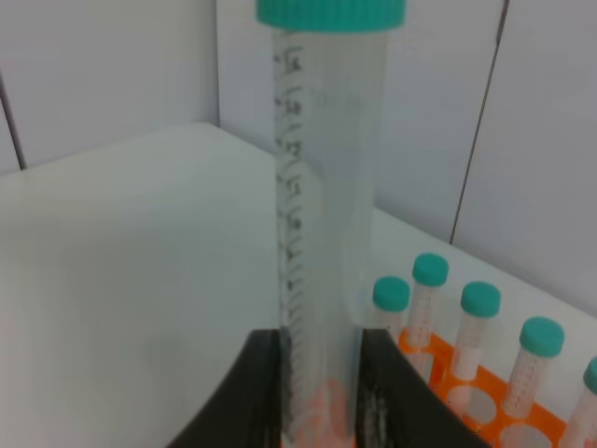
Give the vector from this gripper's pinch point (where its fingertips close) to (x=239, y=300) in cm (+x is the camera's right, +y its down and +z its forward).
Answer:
(-5.7, 3.7, 38.3)

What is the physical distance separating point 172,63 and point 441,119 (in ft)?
1.22

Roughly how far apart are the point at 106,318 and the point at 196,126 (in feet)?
1.30

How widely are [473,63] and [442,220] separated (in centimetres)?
16.5

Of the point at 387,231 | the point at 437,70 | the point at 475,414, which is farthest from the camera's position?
the point at 387,231

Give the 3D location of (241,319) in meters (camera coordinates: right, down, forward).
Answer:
(-0.050, 0.081, 0.483)

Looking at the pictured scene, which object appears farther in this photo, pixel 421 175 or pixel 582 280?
pixel 421 175

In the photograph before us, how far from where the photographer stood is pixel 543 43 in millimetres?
459

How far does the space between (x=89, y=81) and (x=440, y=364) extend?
52.1 cm

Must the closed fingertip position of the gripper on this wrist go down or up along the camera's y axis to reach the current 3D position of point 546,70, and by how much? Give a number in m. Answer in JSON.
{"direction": "up", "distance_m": 0.155}

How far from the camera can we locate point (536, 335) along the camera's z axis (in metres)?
0.30

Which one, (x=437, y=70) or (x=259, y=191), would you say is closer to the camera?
(x=437, y=70)

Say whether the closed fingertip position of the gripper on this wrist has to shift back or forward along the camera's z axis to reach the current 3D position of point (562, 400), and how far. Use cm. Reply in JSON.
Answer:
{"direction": "back", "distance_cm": 3.1}

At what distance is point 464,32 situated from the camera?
507 mm

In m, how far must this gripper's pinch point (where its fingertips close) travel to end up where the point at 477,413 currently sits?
0.32

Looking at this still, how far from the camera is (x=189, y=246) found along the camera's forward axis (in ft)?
1.86

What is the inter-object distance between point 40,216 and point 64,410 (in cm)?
56.4

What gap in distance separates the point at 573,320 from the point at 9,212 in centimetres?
55.7

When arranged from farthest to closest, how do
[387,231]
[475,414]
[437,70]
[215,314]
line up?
[387,231] → [437,70] → [215,314] → [475,414]

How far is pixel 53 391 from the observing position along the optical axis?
0.41 metres

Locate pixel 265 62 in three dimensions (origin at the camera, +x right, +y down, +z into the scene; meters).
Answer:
(-0.044, -0.202, 0.707)

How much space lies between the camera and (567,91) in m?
0.46

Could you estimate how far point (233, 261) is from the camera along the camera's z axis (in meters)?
0.55

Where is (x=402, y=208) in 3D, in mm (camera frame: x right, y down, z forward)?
(114, -18, 634)

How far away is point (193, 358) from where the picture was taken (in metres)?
0.44

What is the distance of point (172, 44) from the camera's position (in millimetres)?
730

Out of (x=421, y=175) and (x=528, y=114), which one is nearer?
(x=528, y=114)
